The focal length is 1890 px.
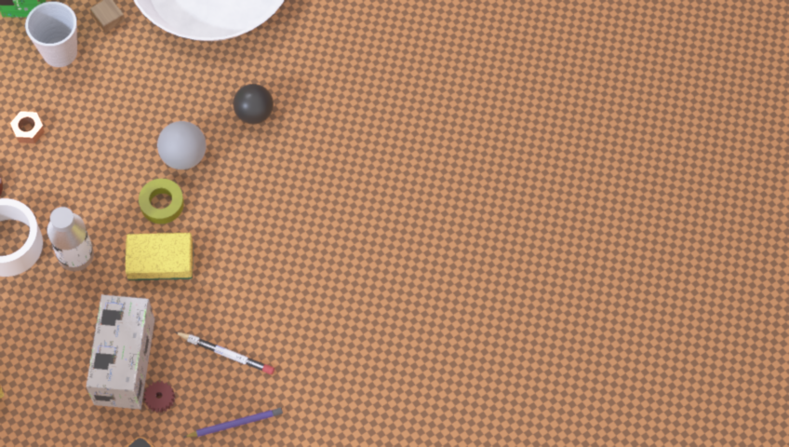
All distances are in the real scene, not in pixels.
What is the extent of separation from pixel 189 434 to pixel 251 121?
1.478ft

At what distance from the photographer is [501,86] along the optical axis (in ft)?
8.791

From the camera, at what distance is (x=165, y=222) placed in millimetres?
2585

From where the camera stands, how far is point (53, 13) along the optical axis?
265.7cm

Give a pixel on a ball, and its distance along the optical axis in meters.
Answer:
(181, 145), 2.568 meters

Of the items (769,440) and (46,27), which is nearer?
(769,440)

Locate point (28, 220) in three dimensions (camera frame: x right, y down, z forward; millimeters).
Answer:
(-494, -4, 2553)

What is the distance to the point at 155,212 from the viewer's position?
2576 millimetres

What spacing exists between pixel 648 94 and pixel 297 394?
2.170ft

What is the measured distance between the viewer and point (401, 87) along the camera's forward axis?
2678 millimetres

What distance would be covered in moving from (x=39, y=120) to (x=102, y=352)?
0.385 meters

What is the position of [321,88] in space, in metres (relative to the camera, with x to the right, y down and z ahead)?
(-0.103, -0.190, 2.676)

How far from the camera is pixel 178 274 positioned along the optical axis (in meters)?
2.538

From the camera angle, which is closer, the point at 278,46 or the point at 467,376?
the point at 467,376

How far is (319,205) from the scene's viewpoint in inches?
102.45

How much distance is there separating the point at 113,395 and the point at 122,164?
1.173 feet

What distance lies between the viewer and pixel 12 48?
270.0cm

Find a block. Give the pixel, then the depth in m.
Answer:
(107, 15), 2.700 m

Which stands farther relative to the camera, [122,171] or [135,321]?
[122,171]
